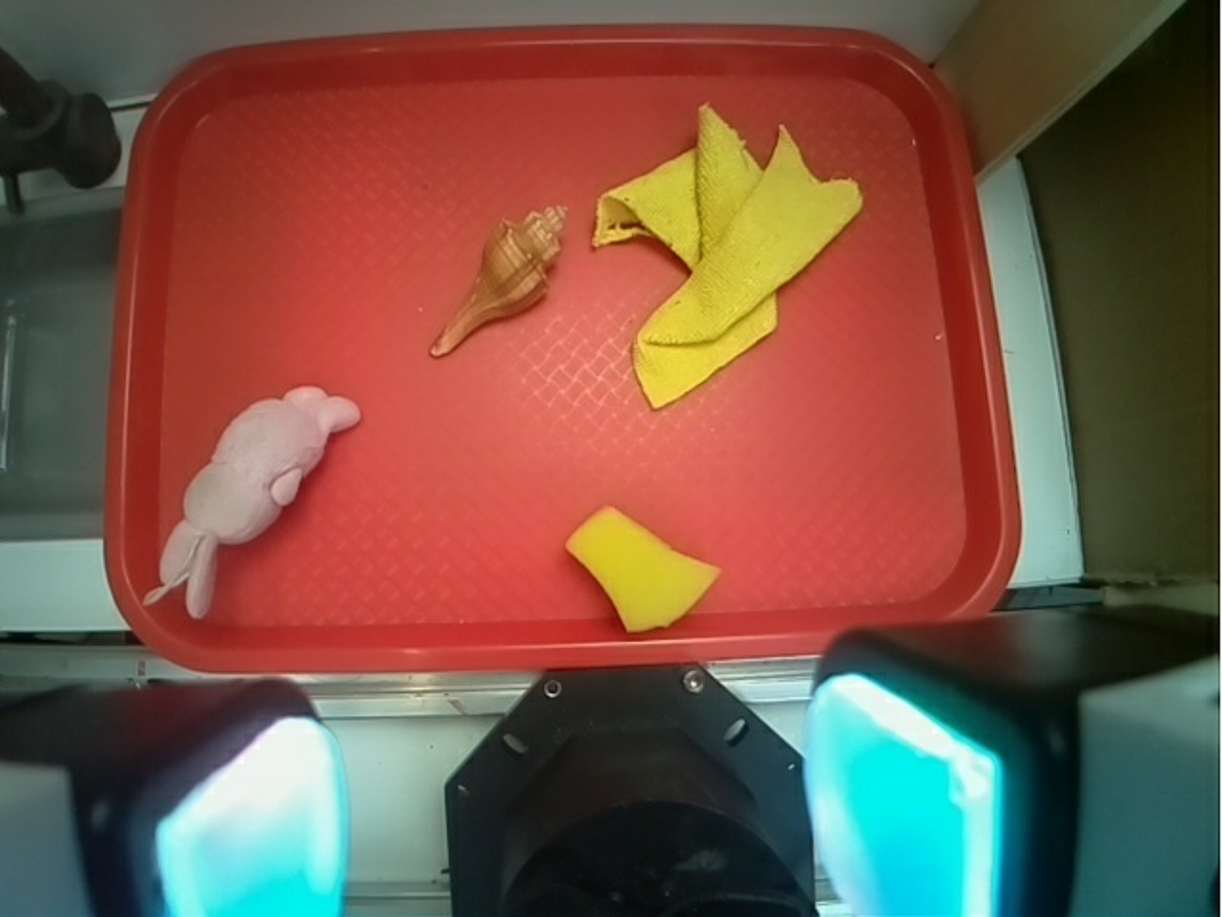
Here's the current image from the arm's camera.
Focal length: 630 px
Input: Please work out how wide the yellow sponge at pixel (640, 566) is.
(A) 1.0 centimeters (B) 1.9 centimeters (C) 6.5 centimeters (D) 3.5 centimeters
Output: D
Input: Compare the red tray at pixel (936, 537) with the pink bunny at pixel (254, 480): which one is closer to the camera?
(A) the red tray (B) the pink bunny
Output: B
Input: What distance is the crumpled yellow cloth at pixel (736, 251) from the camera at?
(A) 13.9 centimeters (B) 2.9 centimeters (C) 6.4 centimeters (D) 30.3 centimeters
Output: D
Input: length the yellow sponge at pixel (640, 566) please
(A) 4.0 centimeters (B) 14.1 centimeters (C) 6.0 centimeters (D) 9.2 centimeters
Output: C
